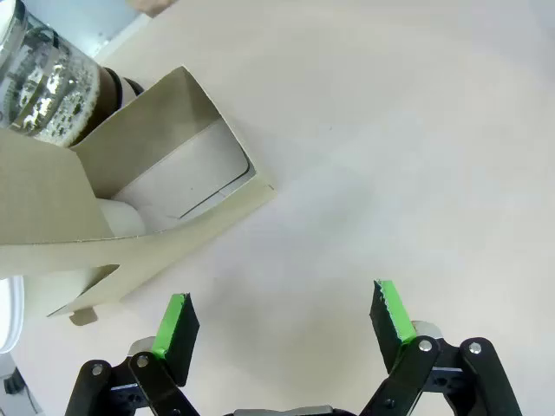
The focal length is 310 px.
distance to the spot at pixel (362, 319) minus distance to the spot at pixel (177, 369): 129 mm
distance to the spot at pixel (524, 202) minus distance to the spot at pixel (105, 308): -50 mm
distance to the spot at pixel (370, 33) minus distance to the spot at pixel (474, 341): 160 mm
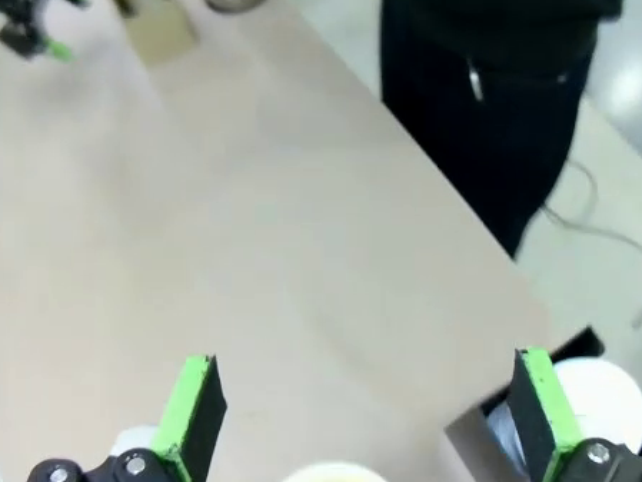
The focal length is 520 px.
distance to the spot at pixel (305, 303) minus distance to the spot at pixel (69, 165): -105 mm
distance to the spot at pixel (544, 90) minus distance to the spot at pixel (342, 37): -1318 mm
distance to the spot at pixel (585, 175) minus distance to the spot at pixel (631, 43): -319 mm
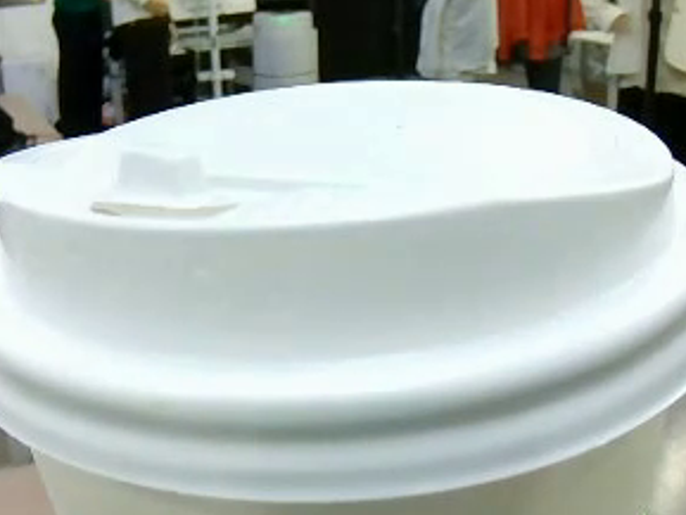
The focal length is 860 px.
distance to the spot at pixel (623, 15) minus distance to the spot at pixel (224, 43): -2125 mm
